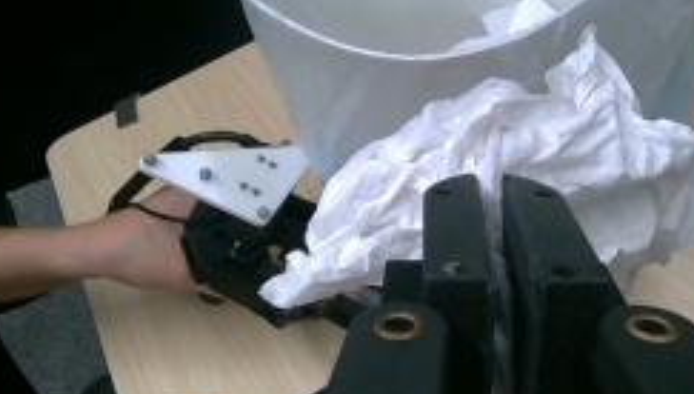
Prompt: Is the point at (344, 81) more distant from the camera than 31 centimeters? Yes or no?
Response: no

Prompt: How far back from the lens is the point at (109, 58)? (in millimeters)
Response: 1329 millimeters

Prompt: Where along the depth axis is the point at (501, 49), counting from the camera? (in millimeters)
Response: 210 millimeters

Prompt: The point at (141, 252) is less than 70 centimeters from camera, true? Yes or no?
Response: yes

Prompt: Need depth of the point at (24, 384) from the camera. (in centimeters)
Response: 64 centimeters

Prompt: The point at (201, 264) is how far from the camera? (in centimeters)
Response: 38 centimeters

